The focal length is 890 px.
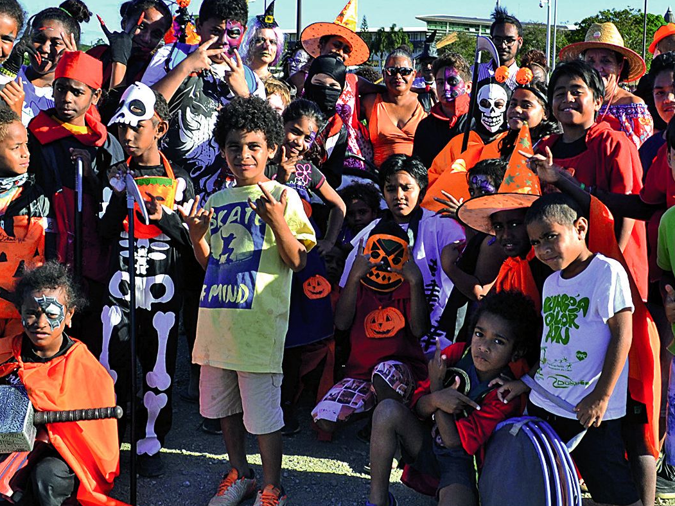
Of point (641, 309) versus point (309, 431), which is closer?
point (641, 309)

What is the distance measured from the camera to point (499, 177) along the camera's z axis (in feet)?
13.9

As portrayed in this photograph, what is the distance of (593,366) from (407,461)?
1.09 metres

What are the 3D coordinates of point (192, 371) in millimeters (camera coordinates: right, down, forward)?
(-844, 697, 5366)

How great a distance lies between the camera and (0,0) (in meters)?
4.50

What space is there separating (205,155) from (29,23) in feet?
4.40

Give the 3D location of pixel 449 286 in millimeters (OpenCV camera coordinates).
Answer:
(580, 173, 4550)

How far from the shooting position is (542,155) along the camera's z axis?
3.92 m

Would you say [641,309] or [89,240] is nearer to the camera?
[641,309]

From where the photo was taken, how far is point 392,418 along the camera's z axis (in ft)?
12.8

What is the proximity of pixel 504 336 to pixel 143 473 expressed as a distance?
6.42 ft

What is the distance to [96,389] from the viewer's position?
13.4 feet

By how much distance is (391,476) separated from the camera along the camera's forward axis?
4433 millimetres

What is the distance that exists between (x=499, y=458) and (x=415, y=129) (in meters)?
2.90

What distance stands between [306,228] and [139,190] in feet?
2.72

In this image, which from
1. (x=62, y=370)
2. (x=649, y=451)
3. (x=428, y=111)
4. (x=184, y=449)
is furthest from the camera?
(x=428, y=111)

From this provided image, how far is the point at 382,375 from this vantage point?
14.6ft

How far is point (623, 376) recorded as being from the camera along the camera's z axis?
11.0 feet

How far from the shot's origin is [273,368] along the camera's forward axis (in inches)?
155

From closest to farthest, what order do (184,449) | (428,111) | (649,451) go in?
(649,451), (184,449), (428,111)

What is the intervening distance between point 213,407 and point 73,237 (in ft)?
3.66

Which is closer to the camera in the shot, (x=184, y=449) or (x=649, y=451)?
(x=649, y=451)

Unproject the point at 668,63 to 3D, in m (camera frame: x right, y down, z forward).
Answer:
(1.72, -0.99, 4.50)
